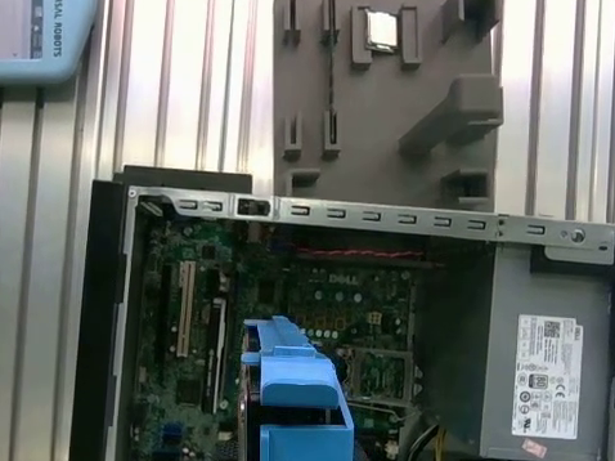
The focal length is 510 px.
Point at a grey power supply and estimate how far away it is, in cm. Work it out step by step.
Pixel: (544, 366)
Opposite edges: (509, 459), (526, 247)
Span in the image = √((526 − 509)² + (459 − 247)²) = 213 px
Actual span ≈ 13.7 cm
Depth = focal length × actual span ÷ span in the image = 510 × 13.7 ÷ 213 = 32.8 cm
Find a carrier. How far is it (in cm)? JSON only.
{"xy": [300, 455], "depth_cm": 11.2}
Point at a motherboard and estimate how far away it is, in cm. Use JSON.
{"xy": [283, 290], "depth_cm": 46.8}
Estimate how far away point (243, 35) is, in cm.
49.4
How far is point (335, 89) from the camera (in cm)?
48.4
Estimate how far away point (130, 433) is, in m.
0.443
